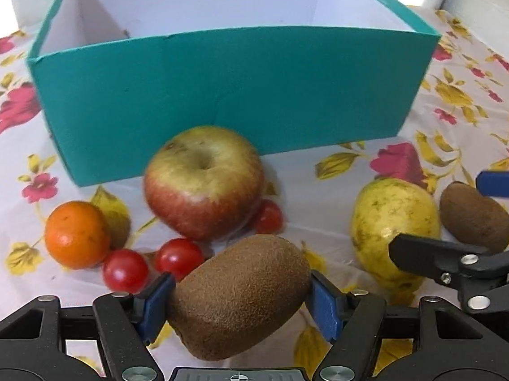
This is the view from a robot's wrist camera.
Hey, how wide's the red apple? [centimeters]
6.2 centimeters.

Could you tell me whether the kiwi @ (240,296) would fit into a gap 2 centimeters wide? (Y/N)
N.

The teal box @ (285,51) and the red apple @ (203,185): distance? [centimeters]
9.2 centimeters.

